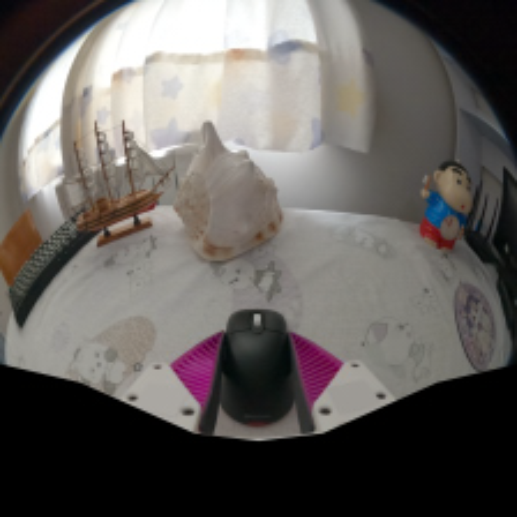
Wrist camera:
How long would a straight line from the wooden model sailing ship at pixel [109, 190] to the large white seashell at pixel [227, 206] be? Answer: 0.238 meters
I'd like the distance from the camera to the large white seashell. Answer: 0.262 meters
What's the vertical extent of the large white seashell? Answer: 0.153 meters
